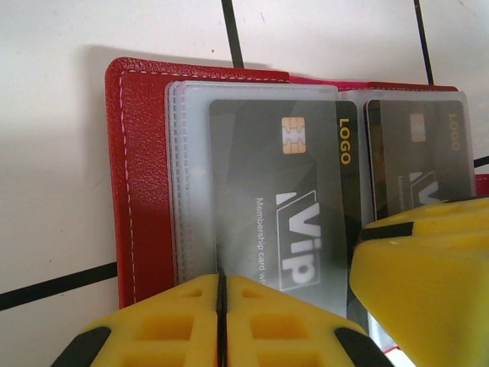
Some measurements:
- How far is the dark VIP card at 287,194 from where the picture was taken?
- 10.0 centimeters
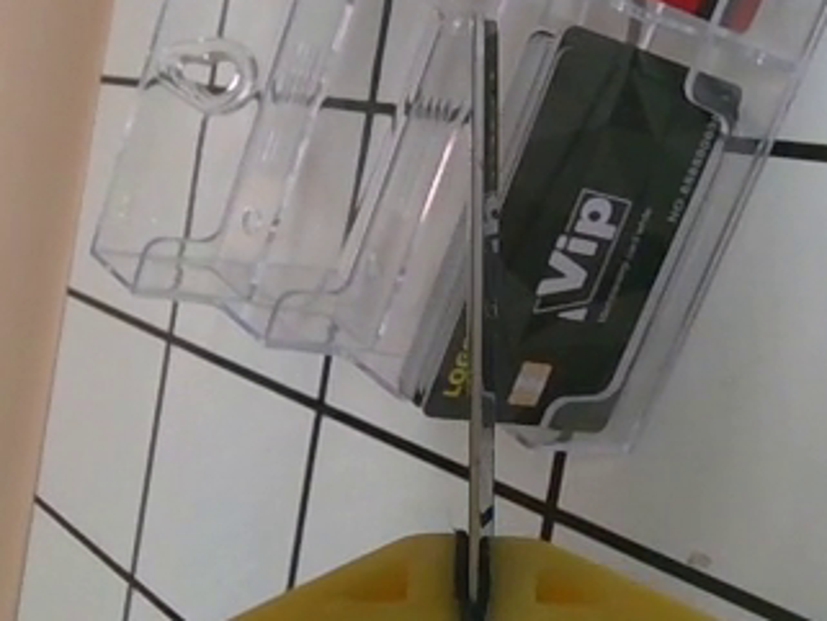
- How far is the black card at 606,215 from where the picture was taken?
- 23.0 centimeters
